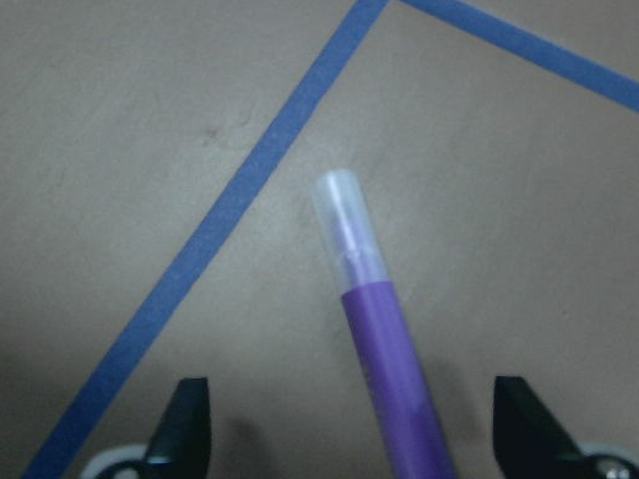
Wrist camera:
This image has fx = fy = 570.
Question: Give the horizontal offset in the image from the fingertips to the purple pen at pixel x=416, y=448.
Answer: 0.015 m right.

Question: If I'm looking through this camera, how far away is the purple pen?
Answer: 0.149 m.

